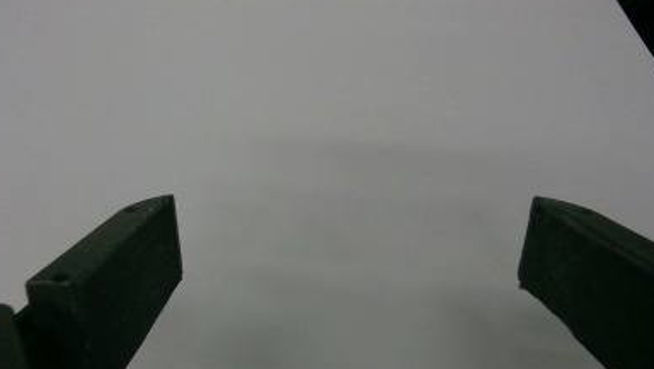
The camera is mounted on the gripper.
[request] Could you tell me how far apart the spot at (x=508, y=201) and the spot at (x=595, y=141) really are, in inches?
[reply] 2.3
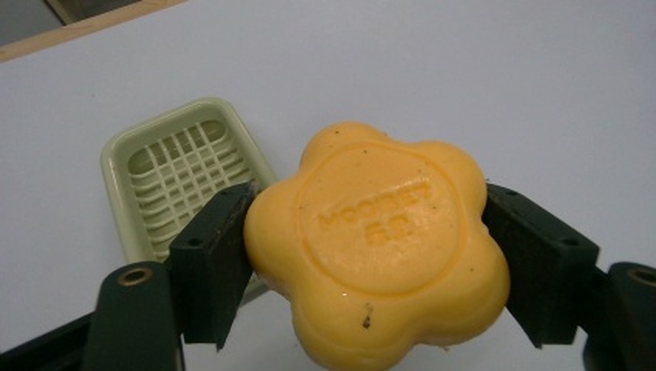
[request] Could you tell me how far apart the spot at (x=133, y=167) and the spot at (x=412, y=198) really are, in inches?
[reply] 7.9
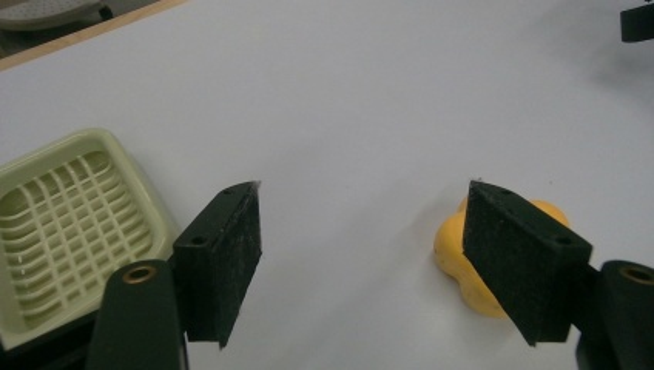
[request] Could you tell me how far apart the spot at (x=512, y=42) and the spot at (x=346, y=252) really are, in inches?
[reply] 10.2
